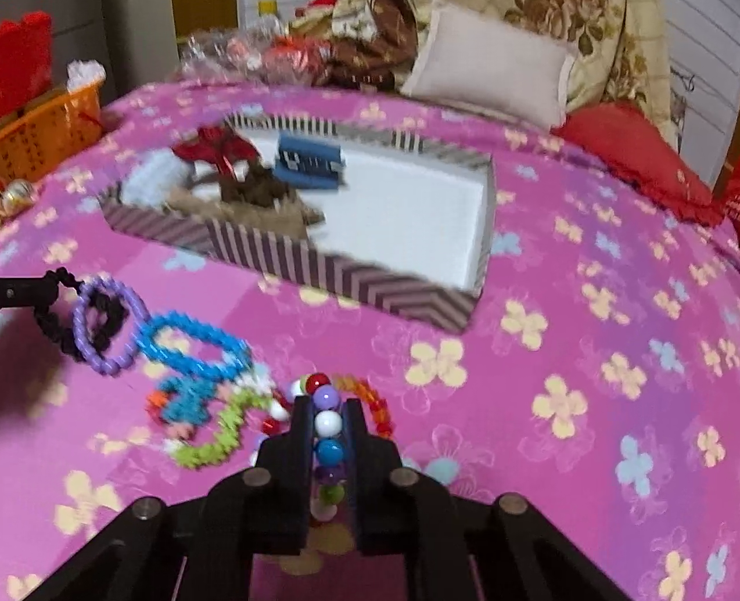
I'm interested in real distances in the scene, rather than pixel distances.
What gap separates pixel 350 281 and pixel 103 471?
180 millimetres

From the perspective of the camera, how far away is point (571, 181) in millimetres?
433

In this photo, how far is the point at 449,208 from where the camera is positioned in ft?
1.053

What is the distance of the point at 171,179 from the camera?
0.911ft

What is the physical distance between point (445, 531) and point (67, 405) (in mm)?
216

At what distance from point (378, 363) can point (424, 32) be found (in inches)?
38.57

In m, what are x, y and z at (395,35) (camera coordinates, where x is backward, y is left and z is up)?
(-0.737, -0.094, 0.690)

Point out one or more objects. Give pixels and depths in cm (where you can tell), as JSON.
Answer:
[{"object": "striped box", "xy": [280, 259], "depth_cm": 22.2}, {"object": "orange basket", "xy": [40, 140], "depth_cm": 34.6}, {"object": "red bow", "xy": [215, 145], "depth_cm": 32.1}, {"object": "scrunchie", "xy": [65, 341], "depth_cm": 16.2}, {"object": "purple bracelet", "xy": [108, 362]}, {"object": "pillow", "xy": [495, 71], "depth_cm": 69.4}]

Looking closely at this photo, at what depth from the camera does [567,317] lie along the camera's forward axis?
9.43 inches

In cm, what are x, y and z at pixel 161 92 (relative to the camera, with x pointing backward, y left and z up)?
(-63.3, 47.3, 51.0)

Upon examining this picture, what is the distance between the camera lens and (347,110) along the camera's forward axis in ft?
1.751

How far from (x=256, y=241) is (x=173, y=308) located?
2.87 inches

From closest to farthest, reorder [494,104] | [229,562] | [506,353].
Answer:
[229,562], [506,353], [494,104]

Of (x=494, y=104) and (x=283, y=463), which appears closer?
(x=283, y=463)

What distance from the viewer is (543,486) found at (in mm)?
151

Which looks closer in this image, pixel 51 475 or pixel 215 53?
pixel 51 475

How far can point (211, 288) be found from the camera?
8.94 inches

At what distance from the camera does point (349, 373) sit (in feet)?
0.624
